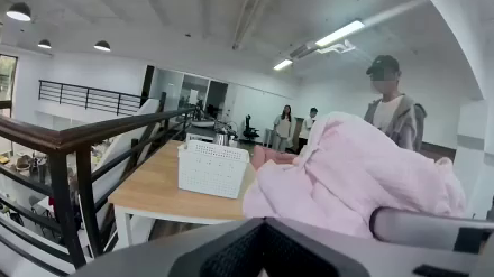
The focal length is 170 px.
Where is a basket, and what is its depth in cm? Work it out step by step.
Location: (209, 168)
Opposite edges: (179, 162), (243, 175)
Size in pixels = √((243 − 179)² + (175 − 162)²) = 65 px
True size ≈ 31.6 cm
Distance from the camera = focal length × true size / size in pixels = 170 × 31.6 / 65 = 82.6 cm
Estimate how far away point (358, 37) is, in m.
3.014
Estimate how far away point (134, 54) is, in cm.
499.1
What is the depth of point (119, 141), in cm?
317.2
